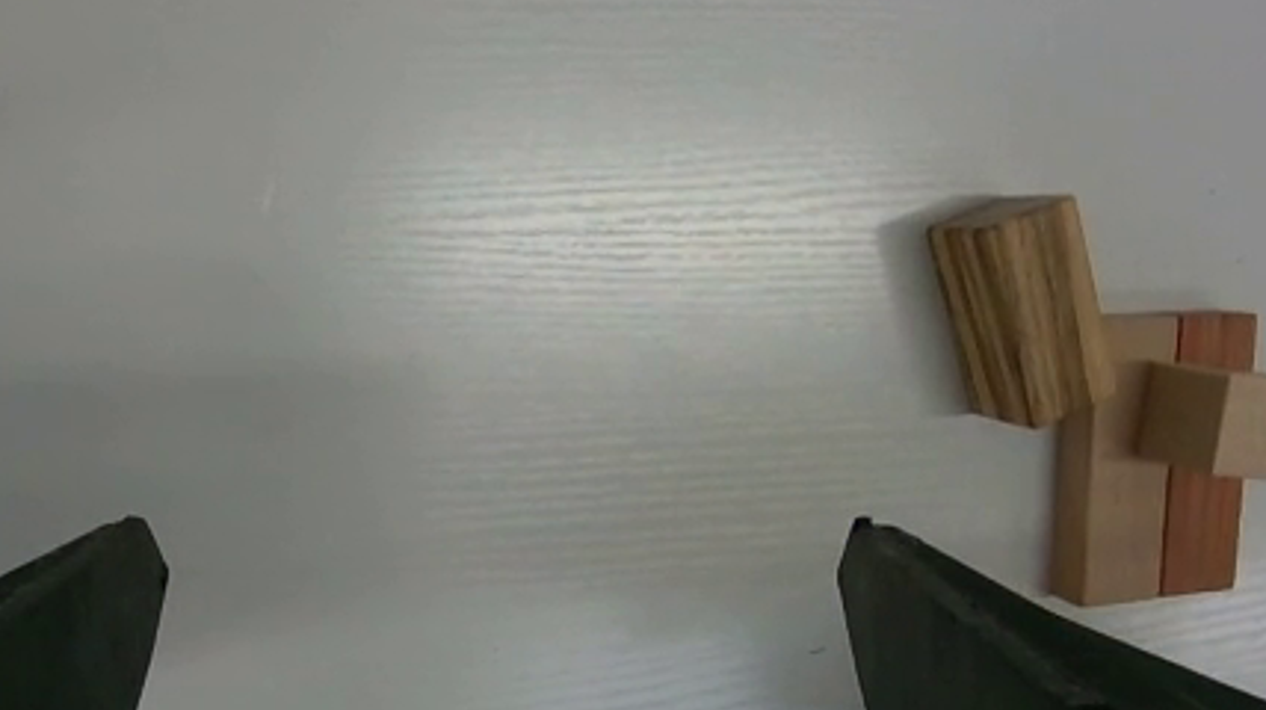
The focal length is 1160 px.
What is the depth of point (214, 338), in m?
0.289
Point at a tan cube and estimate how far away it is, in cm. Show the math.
Pixel: (1217, 418)
Edge pixels: (1214, 475), (1229, 369)
Span in the image = √((1229 − 1214)² + (475 − 369)²) = 107 px
Physical span ≈ 3.0 cm
Distance = focal length × physical span / span in the image = 1160 × 3.0 / 107 = 32.5 cm
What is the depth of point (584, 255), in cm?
31.1
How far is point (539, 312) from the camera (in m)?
0.310
